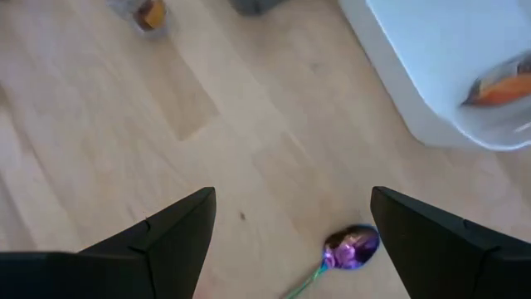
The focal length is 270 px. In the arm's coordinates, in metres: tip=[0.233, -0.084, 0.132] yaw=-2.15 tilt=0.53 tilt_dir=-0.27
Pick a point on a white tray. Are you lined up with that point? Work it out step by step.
White tray: at (440, 66)
Going straight down, the gripper lands at: (305, 193)
Error right in the picture ≈ 0.118 m
Error up in the picture ≈ 0.108 m
Picture right, in the arm's axes = (cos(yaw), sin(yaw)) = (cos(-2.15), sin(-2.15)) = (-0.547, -0.837)
Picture up, in the arm's axes = (-sin(yaw), cos(yaw)) = (0.837, -0.547)
Move = error right · picture right + error up · picture up = 0.118 · (-0.547, -0.837) + 0.108 · (0.837, -0.547) = (0.026, -0.158) m
New position = tip + move = (0.233, -0.084) + (0.026, -0.158) = (0.259, -0.242) m
Length of the move = √(0.026² + (-0.158)²) = 0.160 m
Lined up (within 0.02 m)? 0.160 ≥ 0.02, so no
